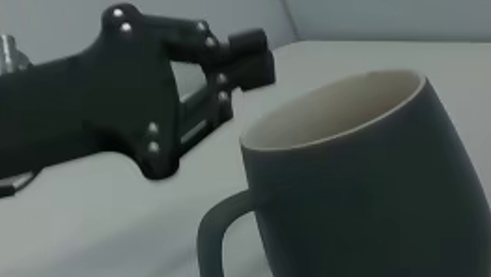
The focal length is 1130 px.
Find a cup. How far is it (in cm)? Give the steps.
Location: (364, 193)
Edges: (200, 265), (475, 173)
Apparent size = √((475 − 200)² + (265 − 173)²) = 290 px
True size ≈ 12.1 cm
Depth = focal length × true size ÷ apparent size = 1130 × 12.1 ÷ 290 = 47.1 cm
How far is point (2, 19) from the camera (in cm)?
88.9
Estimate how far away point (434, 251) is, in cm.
44.9
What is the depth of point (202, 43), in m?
0.52
